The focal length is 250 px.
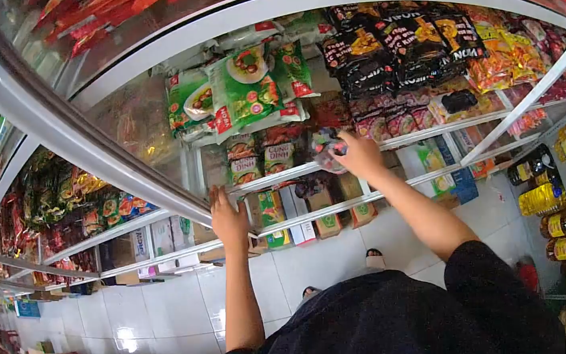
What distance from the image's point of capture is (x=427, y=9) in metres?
0.419

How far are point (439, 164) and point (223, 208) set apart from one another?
105.6 cm

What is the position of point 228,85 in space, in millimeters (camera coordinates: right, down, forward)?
(-100, -161, 411)

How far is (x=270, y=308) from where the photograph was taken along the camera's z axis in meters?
1.247

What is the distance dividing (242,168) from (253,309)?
0.525 metres

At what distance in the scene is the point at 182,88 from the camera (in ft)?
1.481

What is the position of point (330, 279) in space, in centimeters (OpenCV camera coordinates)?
(24.0, 54.1, 119.8)

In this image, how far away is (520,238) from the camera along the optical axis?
3.299ft

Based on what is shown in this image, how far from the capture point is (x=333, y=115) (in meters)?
0.818

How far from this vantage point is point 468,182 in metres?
0.986

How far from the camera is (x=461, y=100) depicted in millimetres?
481

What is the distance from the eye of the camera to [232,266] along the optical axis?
43.5 centimetres

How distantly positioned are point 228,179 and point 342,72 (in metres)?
0.566

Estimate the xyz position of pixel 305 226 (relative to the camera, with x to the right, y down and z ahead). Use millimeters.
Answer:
(93, 210, 1035)

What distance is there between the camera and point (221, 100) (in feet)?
1.369

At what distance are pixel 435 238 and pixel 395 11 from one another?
0.511 metres
